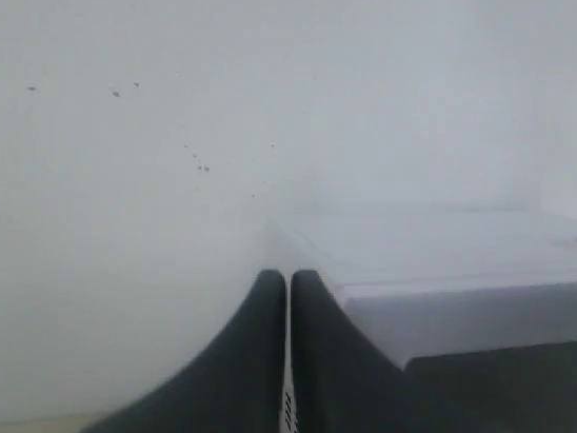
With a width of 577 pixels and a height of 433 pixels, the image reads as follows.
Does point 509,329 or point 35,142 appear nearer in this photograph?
point 509,329

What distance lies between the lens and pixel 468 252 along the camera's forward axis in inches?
20.91

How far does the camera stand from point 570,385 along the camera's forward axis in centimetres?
46.9

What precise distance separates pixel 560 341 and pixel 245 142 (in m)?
0.40

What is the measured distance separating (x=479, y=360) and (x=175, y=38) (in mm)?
470

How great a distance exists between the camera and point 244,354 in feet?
0.26

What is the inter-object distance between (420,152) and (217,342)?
26.45 inches

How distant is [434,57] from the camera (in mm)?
691

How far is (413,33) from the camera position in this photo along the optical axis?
26.62 inches

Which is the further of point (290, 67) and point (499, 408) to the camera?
point (290, 67)

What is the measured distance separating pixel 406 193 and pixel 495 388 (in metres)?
0.33

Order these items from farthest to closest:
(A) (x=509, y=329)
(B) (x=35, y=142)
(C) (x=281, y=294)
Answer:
1. (B) (x=35, y=142)
2. (A) (x=509, y=329)
3. (C) (x=281, y=294)

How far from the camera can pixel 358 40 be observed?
661 millimetres

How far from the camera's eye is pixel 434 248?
542mm

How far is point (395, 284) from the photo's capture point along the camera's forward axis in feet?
1.42

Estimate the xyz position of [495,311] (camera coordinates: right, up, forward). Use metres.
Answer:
(0.171, -0.078, 0.436)

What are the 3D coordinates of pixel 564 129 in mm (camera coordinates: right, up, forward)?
(408, 129, 764)

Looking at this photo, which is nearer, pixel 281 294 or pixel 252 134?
pixel 281 294

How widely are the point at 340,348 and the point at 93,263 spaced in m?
0.61

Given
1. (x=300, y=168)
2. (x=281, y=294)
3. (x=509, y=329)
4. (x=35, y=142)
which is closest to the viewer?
(x=281, y=294)

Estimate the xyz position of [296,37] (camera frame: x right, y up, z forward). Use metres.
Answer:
(0.010, 0.224, 0.640)

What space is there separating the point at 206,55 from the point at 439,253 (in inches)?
13.90

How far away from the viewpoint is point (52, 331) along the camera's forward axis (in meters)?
0.64
